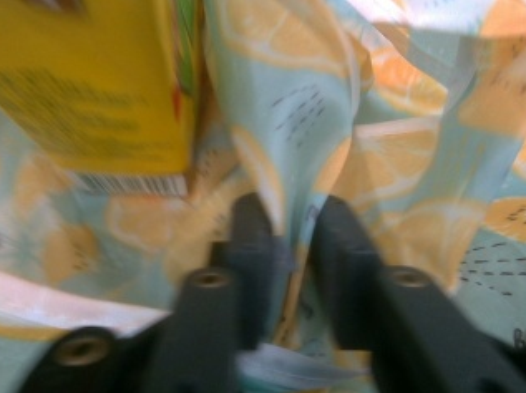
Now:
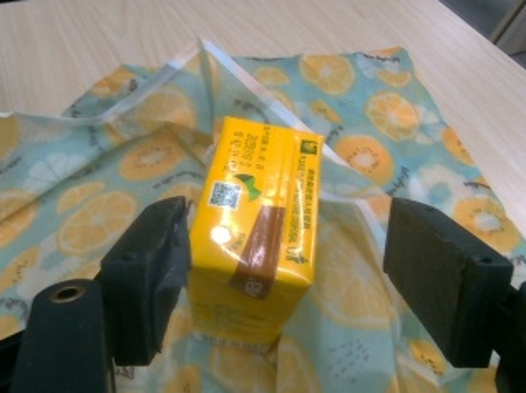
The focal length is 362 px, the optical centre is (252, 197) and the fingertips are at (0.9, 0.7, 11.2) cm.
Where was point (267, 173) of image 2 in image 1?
out of view
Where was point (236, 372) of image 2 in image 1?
[142, 224]
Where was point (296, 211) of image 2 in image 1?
out of view
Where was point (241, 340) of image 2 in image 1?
[136, 172]
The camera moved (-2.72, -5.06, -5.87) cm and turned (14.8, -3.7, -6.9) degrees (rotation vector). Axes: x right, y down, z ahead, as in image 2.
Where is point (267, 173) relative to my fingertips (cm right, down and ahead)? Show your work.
Same point in image 1: out of view, so can't triangulate
Estimated depth: about 13.0 cm
Right of the camera = (x - centre x) * depth / focal length = (267 - 252) * 13.0 / 362 = 0.5 cm
Down from the camera = (y - centre y) * depth / focal length = (173 - 197) * 13.0 / 362 = -0.9 cm
From the fingertips = (right, down, depth) - fingertips = (0.5, -0.9, 13.0) - (0.9, 0.7, 11.2) = (-0.4, -1.6, 1.8) cm
Between the fingers? no
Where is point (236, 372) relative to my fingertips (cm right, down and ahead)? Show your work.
Same point in image 1: (142, 224)
Lens distortion: small
Corrected for the turn = (142, 224) rotated by (-14.8, 3.7, 6.9) degrees = (154, 308)
Disparity in x = 154 - 236 = -82 px
Pixels from centre = 154 - 252 = -98 px
Depth = (focal length * move right - pixels from centre * move ahead) / disparity = (362 * (-2.72) - (-98) * (-5.87)) / (-82) = (-984.64 - 575.26) / (-82) = -1559.9 / (-82) = 19.0 cm
Right of the camera = (x - centre x) * depth / focal length = (236 - 252) * 19.0 / 362 = -0.8 cm
Down from the camera = (y - centre y) * depth / focal length = (372 - 197) * 19.0 / 362 = 9.2 cm
From the fingertips = (right, down, depth) - fingertips = (-0.8, 9.2, 19.0) - (0.9, 0.7, 11.2) = (-1.7, 8.5, 7.8) cm
Between the fingers? no
